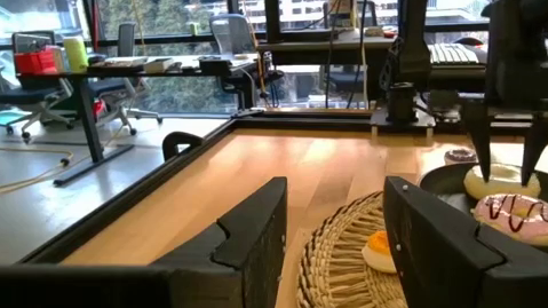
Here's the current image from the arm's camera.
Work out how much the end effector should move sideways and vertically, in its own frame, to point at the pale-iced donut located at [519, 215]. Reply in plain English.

The alignment correction needed for the pale-iced donut located at [519, 215] in the gripper frame is 8.3 in right and 6.2 in down.

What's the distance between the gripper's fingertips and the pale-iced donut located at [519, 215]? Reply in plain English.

Distance from the claw tips to the pale-iced donut located at [519, 215] is estimated at 13.8 in.

